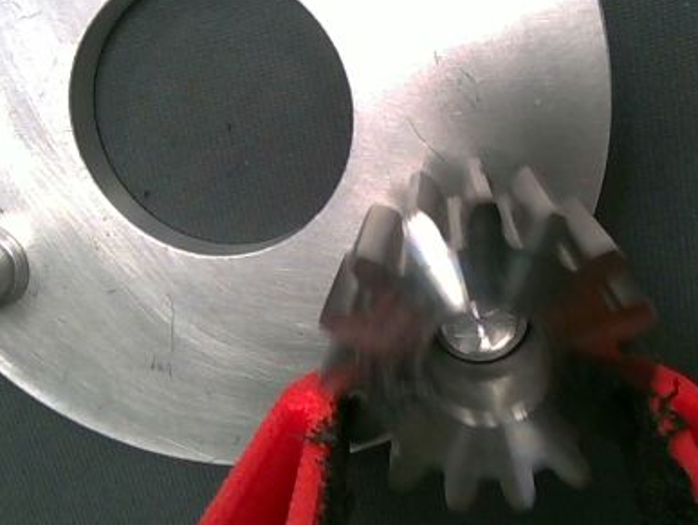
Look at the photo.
Which of the small silvery toothed gear at (482, 336) or the spot at pixel (154, 98) is the shorter distance from the camera?
The small silvery toothed gear at (482, 336).

Guess how far the spot at pixel (689, 401) is from the lens. In inches, please. Roughly is fine.
Around 3 inches.

What distance is the spot at pixel (352, 359) from the camera at? In inches, please. Roughly is fine.
Around 3 inches.

What's the camera depth reading for the spot at pixel (8, 31)? In inches, please. Roughly is fine.
Around 5 inches.

